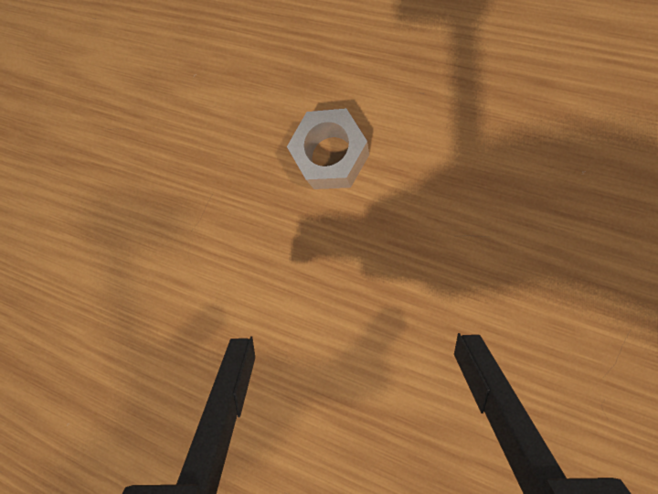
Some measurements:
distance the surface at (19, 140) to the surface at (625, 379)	0.405 m
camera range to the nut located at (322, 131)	0.197 m
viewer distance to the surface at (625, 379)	0.169 m
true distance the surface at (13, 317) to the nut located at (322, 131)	0.244 m
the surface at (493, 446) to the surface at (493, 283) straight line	0.084 m
